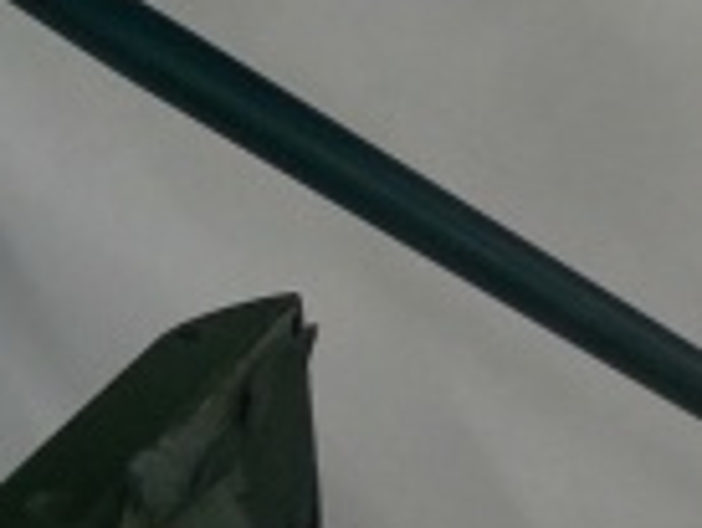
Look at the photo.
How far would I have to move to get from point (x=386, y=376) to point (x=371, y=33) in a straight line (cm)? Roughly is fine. roughly 7 cm
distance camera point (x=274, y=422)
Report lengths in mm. 94 mm from the camera.
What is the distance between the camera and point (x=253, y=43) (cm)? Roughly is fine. Around 21 cm.
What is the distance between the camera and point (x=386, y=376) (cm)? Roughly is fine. Maybe 18 cm.
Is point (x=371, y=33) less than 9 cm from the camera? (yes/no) No.
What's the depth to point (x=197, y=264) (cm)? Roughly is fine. Point (x=197, y=264) sits about 18 cm away.
